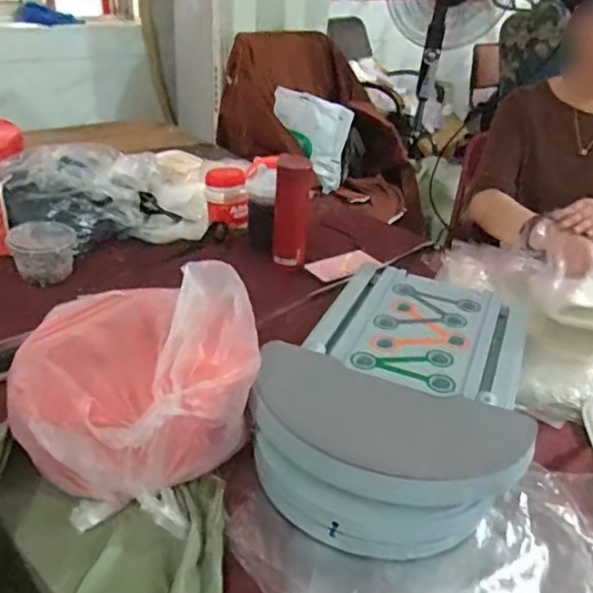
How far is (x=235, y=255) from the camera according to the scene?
114.7 cm

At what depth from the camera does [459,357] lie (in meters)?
0.78

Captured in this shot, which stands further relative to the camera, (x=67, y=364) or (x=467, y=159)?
(x=467, y=159)

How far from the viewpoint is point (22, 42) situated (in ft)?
6.17

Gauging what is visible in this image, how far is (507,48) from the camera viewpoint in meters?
2.39

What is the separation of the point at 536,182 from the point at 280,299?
588 millimetres

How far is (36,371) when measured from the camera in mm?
579

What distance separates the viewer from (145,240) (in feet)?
3.88

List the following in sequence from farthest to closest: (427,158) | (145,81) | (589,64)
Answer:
(427,158), (145,81), (589,64)

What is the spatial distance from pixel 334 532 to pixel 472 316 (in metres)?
0.42

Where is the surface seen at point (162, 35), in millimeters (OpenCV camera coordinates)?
(-496, -967, 2102)

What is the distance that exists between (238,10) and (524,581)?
6.281ft

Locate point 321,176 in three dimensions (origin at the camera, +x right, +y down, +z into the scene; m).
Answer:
(0.083, -0.397, 1.884)

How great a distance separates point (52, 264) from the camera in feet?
3.21

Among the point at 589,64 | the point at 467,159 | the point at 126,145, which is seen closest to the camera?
the point at 589,64

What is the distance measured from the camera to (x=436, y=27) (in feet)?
6.80

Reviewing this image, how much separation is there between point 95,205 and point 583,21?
0.99 metres

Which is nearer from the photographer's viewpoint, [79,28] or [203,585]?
[203,585]

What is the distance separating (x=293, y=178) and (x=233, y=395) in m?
0.49

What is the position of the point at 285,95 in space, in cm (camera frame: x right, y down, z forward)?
(-3.8, -67.5, 190.4)

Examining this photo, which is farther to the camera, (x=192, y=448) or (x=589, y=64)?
(x=589, y=64)

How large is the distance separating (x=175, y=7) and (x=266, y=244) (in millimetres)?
1375

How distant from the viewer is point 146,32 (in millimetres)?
2095
